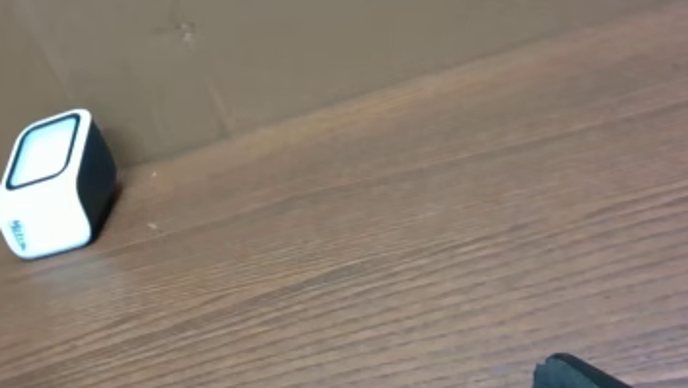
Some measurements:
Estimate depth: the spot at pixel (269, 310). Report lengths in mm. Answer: 398 mm
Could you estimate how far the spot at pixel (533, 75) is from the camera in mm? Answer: 550 mm
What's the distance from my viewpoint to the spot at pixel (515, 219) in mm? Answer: 404 mm
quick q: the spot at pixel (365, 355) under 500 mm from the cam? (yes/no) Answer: Yes
